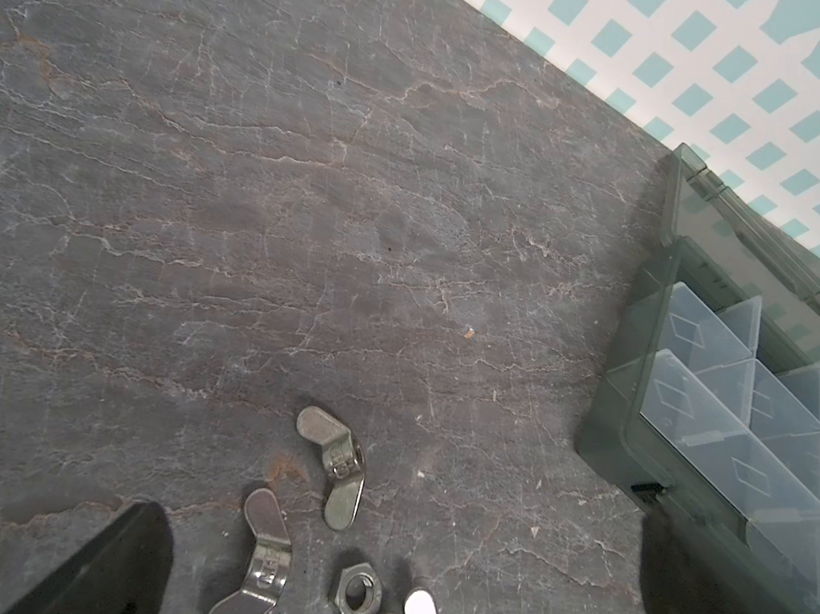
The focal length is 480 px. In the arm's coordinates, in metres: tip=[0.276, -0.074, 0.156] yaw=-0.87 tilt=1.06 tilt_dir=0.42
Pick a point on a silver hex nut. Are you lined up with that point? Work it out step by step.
Silver hex nut: pixel (344, 604)
Where the gripper would land if lowered straight down: (251, 550)
Gap right in the image ≈ 0.045 m
Gap up in the image ≈ -0.020 m
Image right, in the arm's axes = (cos(yaw), sin(yaw)) = (cos(-0.87), sin(-0.87)) = (0.645, -0.764)
Image up, in the arm's axes = (-sin(yaw), cos(yaw)) = (0.764, 0.645)
Move = gap right × image right + gap up × image up = 0.045 × (0.645, -0.764) + (-0.020) × (0.764, 0.645) = (0.014, -0.047) m
New position = tip + move = (0.276, -0.074) + (0.014, -0.047) = (0.290, -0.121) m
Length of the move = √(0.014² + (-0.047)²) = 0.049 m
Lined up (within 0.02 m)? 0.049 ≥ 0.02, so no
